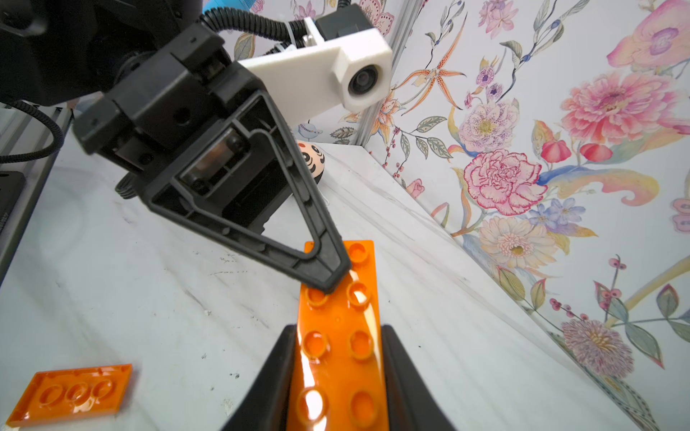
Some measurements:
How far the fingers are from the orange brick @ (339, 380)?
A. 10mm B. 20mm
B
